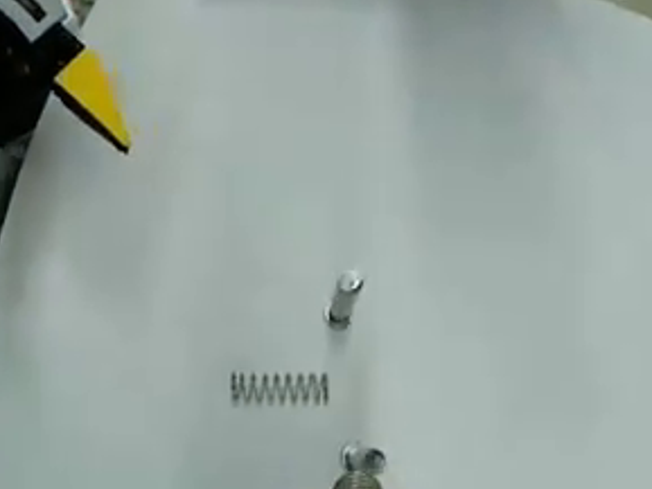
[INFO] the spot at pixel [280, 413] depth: 24.4 centimeters
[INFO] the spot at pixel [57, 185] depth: 29.2 centimeters
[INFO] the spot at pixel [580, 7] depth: 42.3 centimeters
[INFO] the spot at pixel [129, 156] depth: 30.3 centimeters
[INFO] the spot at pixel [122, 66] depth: 33.8 centimeters
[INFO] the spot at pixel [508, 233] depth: 29.8 centimeters
